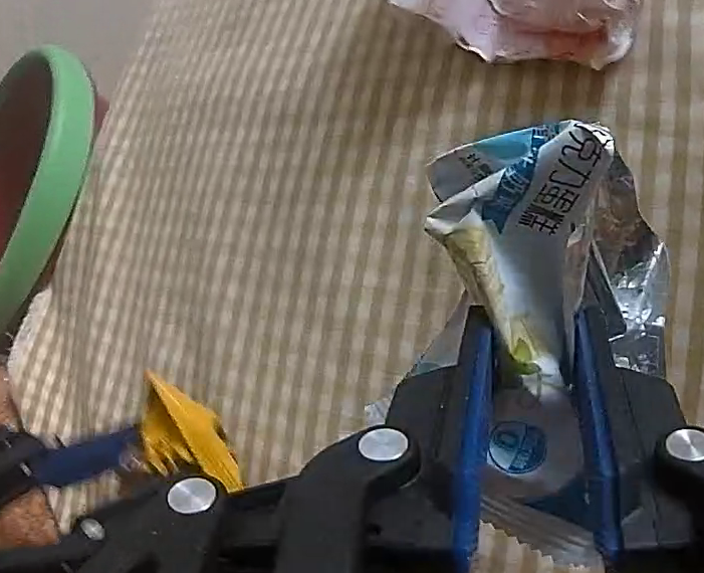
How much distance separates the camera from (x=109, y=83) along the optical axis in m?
0.667

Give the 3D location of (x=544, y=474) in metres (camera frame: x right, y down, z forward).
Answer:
(0.034, 0.036, 0.109)

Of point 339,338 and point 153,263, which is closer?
point 339,338

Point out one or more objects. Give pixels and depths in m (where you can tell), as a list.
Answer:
- green-rimmed bin (15, 193)
- creased white-and-blue foil packet (527, 233): 0.106 m

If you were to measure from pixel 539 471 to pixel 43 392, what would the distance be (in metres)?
0.320

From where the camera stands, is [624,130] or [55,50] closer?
[624,130]

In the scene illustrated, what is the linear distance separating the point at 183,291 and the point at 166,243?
31 millimetres

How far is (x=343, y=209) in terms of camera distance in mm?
244

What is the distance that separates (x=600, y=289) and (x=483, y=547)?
0.114 m

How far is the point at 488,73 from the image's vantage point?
0.216 m

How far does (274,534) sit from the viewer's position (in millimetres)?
76

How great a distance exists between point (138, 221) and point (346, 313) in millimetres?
158

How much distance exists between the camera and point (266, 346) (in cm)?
25.4

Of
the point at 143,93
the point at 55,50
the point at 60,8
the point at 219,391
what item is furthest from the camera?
the point at 60,8

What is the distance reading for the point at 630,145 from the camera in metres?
0.181

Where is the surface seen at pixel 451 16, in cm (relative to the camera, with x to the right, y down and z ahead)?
(3.4, -9.9, 21.2)

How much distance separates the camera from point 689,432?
0.072m

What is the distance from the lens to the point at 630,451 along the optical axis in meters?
0.073
